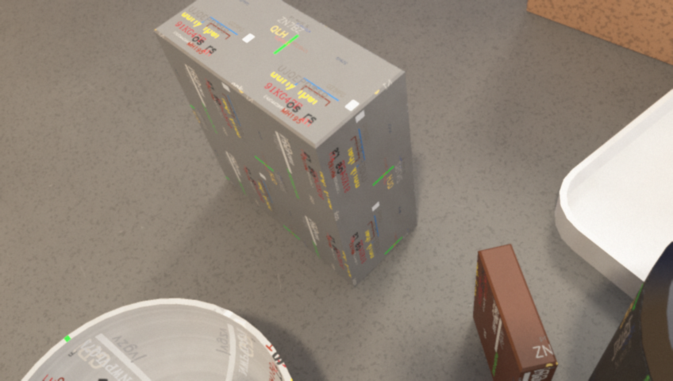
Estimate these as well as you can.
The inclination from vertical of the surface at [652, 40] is 0 deg.
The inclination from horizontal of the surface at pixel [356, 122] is 90 deg.
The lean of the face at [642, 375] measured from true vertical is 0 deg.
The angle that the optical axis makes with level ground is 54 deg.
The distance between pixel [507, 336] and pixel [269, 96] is 10.5 cm.
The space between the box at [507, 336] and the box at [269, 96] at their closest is 4.5 cm.
